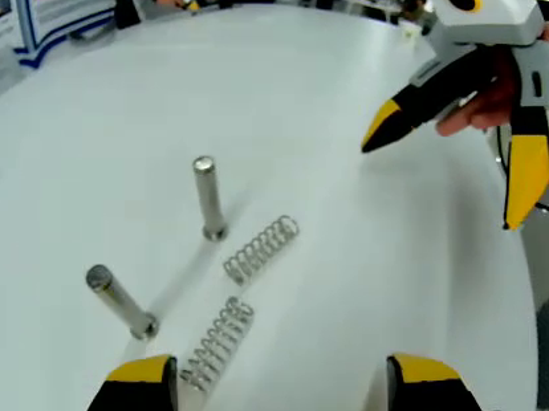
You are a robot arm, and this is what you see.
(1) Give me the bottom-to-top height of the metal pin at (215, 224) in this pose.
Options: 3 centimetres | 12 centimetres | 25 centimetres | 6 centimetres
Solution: 6 centimetres
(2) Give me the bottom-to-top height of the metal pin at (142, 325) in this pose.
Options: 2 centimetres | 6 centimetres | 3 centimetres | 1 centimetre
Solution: 6 centimetres
